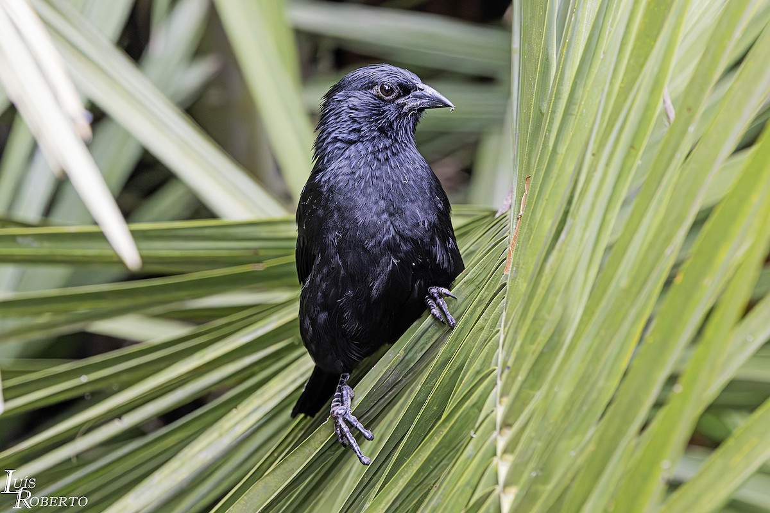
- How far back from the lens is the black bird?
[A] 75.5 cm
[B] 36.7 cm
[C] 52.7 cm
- B
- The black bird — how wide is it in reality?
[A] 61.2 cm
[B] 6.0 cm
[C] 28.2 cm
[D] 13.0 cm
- B
